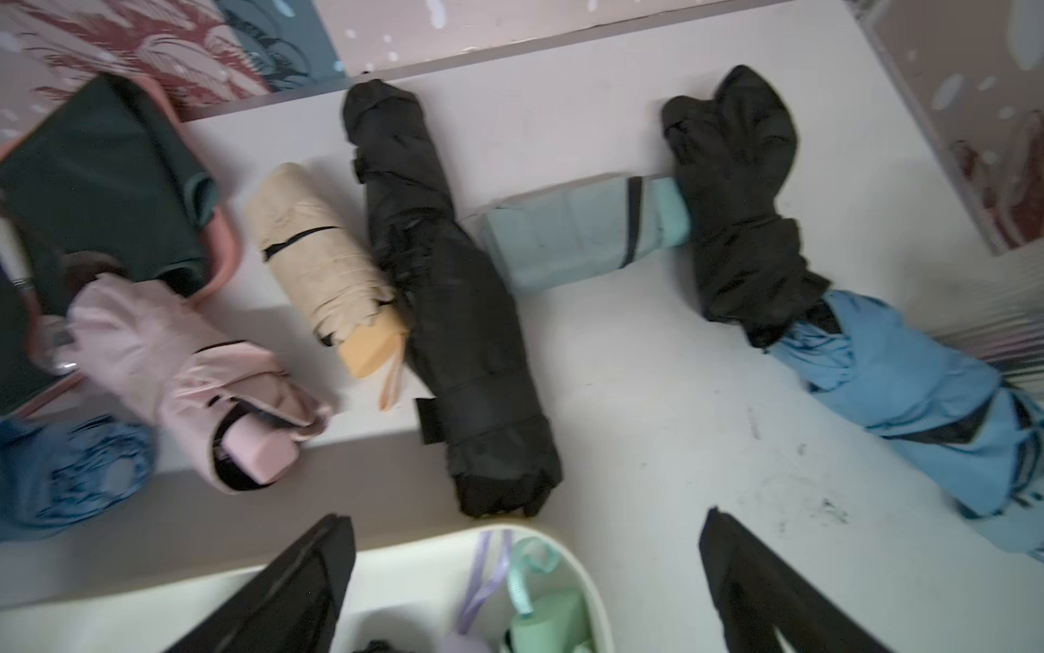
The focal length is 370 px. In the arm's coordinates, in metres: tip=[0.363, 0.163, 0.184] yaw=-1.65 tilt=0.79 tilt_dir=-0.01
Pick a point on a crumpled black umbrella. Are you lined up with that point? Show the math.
Crumpled black umbrella: at (740, 214)
Going straight down, the gripper lands at: (539, 490)
Offset right in the picture ≈ 0.135 m
Offset up in the picture ≈ 0.161 m
Picture right, in the arm's axes = (cos(yaw), sin(yaw)) = (cos(-1.65), sin(-1.65)) = (-0.079, -0.997)
Picture up, in the arm's axes = (-sin(yaw), cos(yaw)) = (0.997, -0.079)
Move = offset right × picture right + offset up × picture up = 0.135 × (-0.079, -0.997) + 0.161 × (0.997, -0.079) = (0.150, -0.147) m
New position = tip + move = (0.363, 0.163) + (0.150, -0.147) = (0.513, 0.016) m
Length of the move = √(0.150² + (-0.147)²) = 0.210 m
Lined up (within 0.02 m)? 0.210 ≥ 0.02, so no
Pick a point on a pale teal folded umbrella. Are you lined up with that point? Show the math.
Pale teal folded umbrella: at (564, 242)
Going straight down, the gripper lands at: (539, 490)
Offset right in the picture ≈ 0.019 m
Offset up in the picture ≈ 0.157 m
Picture right, in the arm's axes = (cos(yaw), sin(yaw)) = (cos(-1.65), sin(-1.65)) = (-0.079, -0.997)
Picture up, in the arm's axes = (-sin(yaw), cos(yaw)) = (0.997, -0.079)
Move = offset right × picture right + offset up × picture up = 0.019 × (-0.079, -0.997) + 0.157 × (0.997, -0.079) = (0.155, -0.031) m
New position = tip + move = (0.363, 0.163) + (0.155, -0.031) = (0.518, 0.132) m
Length of the move = √(0.155² + (-0.031)²) = 0.158 m
Lined up (within 0.02 m)? 0.158 ≥ 0.02, so no
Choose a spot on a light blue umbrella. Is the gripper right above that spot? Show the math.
Light blue umbrella: at (905, 385)
Going straight down, the gripper lands at: (539, 490)
Offset right in the picture ≈ 0.217 m
Offset up in the picture ≈ 0.057 m
Picture right, in the arm's axes = (cos(yaw), sin(yaw)) = (cos(-1.65), sin(-1.65)) = (-0.079, -0.997)
Picture up, in the arm's axes = (-sin(yaw), cos(yaw)) = (0.997, -0.079)
Move = offset right × picture right + offset up × picture up = 0.217 × (-0.079, -0.997) + 0.057 × (0.997, -0.079) = (0.040, -0.221) m
New position = tip + move = (0.363, 0.163) + (0.040, -0.221) = (0.403, -0.058) m
Length of the move = √(0.040² + (-0.221)²) = 0.225 m
Lined up (within 0.02 m)? 0.225 ≥ 0.02, so no
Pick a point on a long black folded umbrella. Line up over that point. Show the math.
Long black folded umbrella: at (453, 318)
Going straight down, the gripper lands at: (539, 490)
Offset right in the picture ≈ -0.055 m
Offset up in the picture ≈ 0.095 m
Picture right, in the arm's axes = (cos(yaw), sin(yaw)) = (cos(-1.65), sin(-1.65)) = (-0.079, -0.997)
Picture up, in the arm's axes = (-sin(yaw), cos(yaw)) = (0.997, -0.079)
Move = offset right × picture right + offset up × picture up = -0.055 × (-0.079, -0.997) + 0.095 × (0.997, -0.079) = (0.099, 0.047) m
New position = tip + move = (0.363, 0.163) + (0.099, 0.047) = (0.462, 0.210) m
Length of the move = √(0.099² + 0.047²) = 0.110 m
Lined up before the move (within 0.02 m)? 0.110 ≥ 0.02, so no
